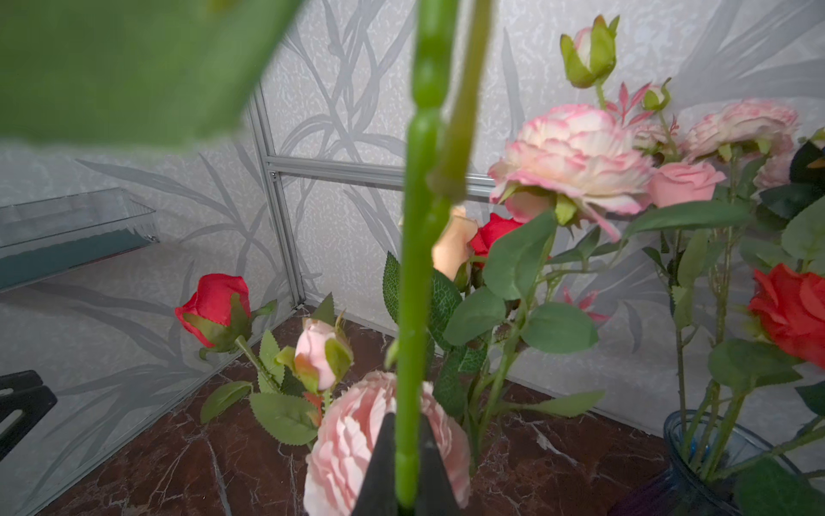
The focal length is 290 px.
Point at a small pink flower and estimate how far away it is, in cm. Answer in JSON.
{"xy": [571, 155], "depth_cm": 13.3}
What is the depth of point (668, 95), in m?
0.353
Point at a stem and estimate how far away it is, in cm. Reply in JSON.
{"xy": [242, 345], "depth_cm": 25.1}
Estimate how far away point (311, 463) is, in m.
0.132
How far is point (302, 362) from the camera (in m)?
0.127
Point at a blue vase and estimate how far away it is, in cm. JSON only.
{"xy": [674, 495], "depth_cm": 30.3}
